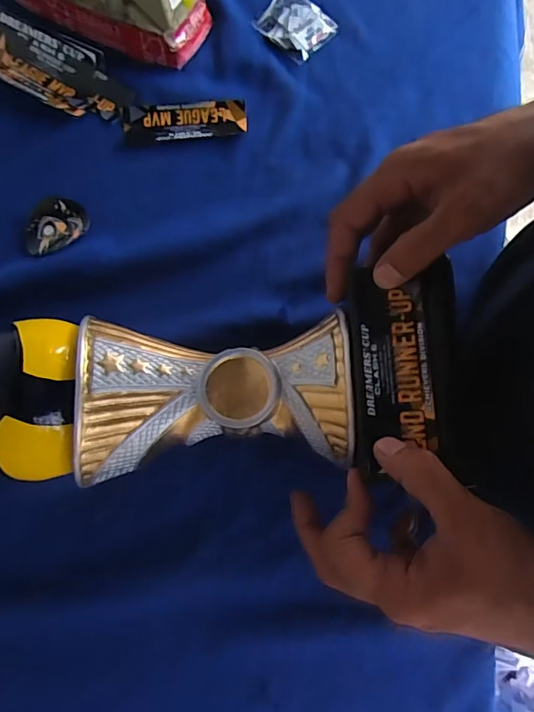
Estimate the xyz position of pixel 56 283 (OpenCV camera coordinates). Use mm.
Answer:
(-197, -68, 454)

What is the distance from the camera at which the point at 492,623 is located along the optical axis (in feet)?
0.787

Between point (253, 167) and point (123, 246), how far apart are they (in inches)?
5.90

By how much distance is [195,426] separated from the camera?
0.353m

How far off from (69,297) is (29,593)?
0.836 ft

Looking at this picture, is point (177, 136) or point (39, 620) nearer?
point (39, 620)

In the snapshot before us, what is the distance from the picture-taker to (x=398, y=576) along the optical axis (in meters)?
0.257

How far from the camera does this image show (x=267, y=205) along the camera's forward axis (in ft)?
1.533

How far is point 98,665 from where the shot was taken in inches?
15.58

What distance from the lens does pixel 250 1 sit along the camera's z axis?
51.7 cm

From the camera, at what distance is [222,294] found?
0.451 m

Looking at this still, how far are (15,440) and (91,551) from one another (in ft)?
0.404

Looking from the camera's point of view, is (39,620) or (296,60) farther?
(296,60)

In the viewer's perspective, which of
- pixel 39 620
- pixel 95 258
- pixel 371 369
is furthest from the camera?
pixel 95 258

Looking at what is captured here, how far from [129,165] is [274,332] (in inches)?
9.06

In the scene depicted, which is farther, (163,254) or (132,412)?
(163,254)

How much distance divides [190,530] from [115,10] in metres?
0.489

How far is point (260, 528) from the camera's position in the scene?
417 mm

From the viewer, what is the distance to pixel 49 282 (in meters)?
0.453

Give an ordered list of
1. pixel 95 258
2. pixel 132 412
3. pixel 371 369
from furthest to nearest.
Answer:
1. pixel 95 258
2. pixel 132 412
3. pixel 371 369

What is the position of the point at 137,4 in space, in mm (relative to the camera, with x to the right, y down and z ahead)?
(-120, -328, 453)

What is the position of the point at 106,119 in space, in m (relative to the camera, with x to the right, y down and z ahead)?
(-0.165, -0.243, 0.498)

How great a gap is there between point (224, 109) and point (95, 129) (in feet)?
0.437
